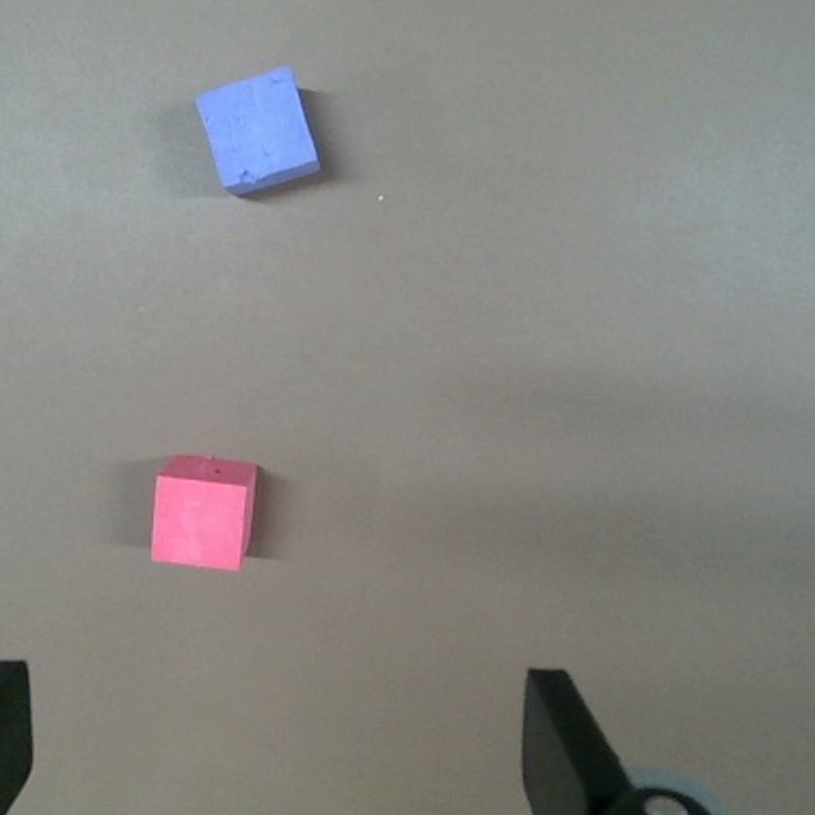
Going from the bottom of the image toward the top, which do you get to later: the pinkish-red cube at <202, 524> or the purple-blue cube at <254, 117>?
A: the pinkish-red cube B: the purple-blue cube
B

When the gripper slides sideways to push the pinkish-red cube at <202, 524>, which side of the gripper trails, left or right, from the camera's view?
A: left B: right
B

